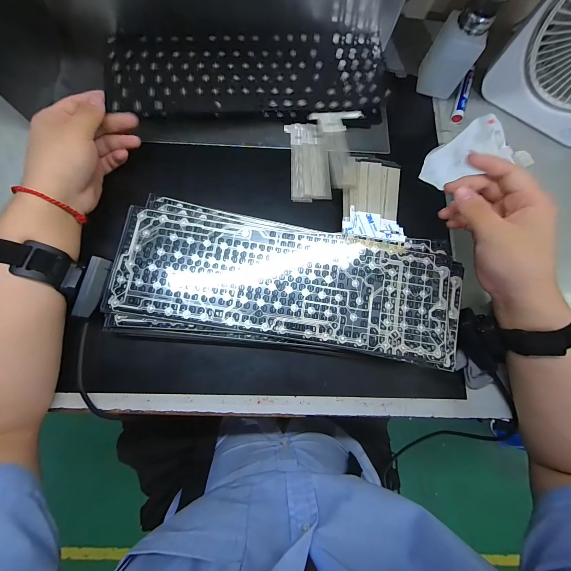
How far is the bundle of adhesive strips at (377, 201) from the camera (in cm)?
32.4
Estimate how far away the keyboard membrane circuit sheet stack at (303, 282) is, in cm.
31.0
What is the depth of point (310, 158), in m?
0.358
